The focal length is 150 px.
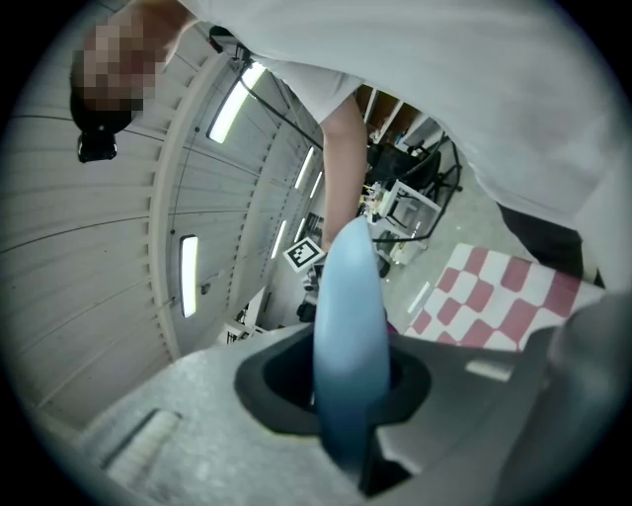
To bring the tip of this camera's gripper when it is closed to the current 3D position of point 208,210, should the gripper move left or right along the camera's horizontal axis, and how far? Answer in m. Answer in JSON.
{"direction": "left", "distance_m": 1.728}

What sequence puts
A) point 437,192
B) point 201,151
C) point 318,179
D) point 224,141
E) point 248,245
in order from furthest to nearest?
point 318,179
point 248,245
point 437,192
point 224,141
point 201,151

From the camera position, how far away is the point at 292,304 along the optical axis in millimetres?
5040

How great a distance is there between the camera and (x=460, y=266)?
408mm

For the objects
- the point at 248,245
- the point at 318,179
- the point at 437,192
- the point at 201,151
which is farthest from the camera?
the point at 318,179

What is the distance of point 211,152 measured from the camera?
4.761ft

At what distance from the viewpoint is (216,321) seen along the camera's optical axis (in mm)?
3032

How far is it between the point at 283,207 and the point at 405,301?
13.431 ft

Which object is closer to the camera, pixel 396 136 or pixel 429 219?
pixel 429 219

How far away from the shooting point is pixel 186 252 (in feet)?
4.325

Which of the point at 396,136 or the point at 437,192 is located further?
the point at 396,136

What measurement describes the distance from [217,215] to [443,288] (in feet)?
9.290

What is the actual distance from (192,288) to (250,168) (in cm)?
217.2

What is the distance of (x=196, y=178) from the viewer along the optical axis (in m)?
1.423

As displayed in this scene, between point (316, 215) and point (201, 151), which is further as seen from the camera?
point (316, 215)

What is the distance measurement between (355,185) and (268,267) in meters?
5.148

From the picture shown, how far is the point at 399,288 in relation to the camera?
2076 mm

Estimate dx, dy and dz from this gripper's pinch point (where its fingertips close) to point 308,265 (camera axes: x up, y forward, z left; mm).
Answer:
(29, 162, 35)

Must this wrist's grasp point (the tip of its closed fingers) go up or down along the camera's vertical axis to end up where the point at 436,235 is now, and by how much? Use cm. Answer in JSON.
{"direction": "up", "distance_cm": 26.4}

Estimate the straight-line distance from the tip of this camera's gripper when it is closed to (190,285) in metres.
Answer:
2.242

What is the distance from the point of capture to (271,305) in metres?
5.177

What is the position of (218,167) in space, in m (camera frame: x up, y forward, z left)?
(1.194, 1.691, 1.478)

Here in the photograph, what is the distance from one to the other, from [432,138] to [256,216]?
406.4 centimetres

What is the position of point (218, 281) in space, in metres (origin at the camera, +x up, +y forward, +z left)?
(-0.639, 2.839, 2.281)

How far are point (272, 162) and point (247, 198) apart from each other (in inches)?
36.88

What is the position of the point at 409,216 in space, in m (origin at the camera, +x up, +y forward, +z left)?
(0.664, 2.570, -1.626)

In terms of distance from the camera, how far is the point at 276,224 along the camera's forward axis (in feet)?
14.919
